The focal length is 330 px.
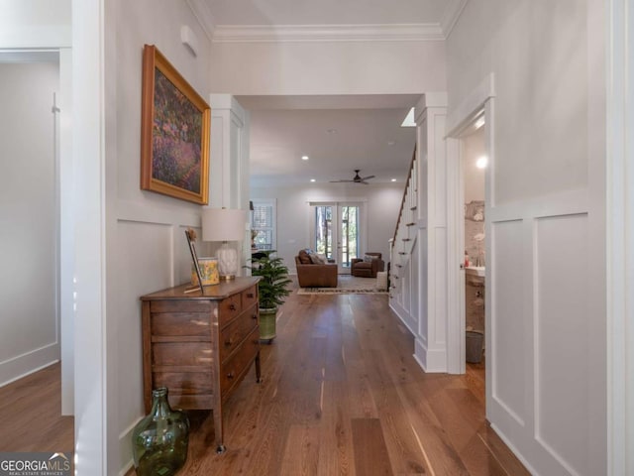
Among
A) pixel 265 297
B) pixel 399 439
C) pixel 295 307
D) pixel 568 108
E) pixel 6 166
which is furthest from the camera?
pixel 295 307

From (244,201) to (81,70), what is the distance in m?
1.90

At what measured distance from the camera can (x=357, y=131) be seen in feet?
17.6

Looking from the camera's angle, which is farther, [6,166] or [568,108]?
[6,166]

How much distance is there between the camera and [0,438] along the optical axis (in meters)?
1.86

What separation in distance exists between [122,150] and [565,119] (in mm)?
1992

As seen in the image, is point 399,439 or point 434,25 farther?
point 434,25

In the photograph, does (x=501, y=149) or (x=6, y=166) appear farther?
(x=6, y=166)

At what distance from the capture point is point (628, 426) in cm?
110

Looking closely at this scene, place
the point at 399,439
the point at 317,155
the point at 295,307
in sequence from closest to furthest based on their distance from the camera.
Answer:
the point at 399,439, the point at 295,307, the point at 317,155

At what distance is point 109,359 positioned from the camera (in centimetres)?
147

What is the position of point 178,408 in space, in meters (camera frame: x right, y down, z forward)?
(-0.72, 0.88, 1.73)

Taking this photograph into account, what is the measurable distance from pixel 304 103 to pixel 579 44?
215 centimetres

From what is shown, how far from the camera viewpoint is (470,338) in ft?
9.98

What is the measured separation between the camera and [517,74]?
1730mm

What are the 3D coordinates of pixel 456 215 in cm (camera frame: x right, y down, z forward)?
(116, -19, 278)

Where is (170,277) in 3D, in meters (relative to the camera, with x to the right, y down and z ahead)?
(-0.92, 0.25, 2.09)

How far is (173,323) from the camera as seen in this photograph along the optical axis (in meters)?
1.75

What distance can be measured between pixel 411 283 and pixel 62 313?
10.6 ft

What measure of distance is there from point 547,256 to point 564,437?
0.76 metres

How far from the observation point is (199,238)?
2594 millimetres

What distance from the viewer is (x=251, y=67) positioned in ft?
9.44

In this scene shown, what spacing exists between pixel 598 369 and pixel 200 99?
2736mm
